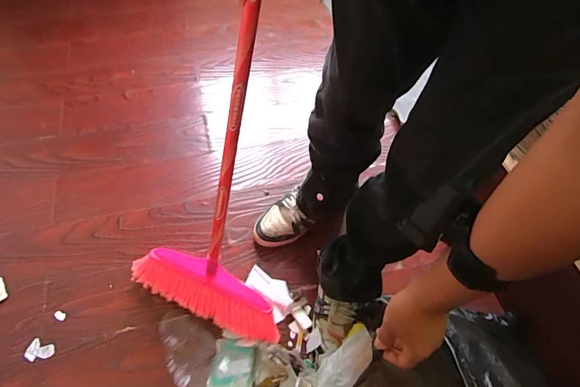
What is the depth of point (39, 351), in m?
0.73
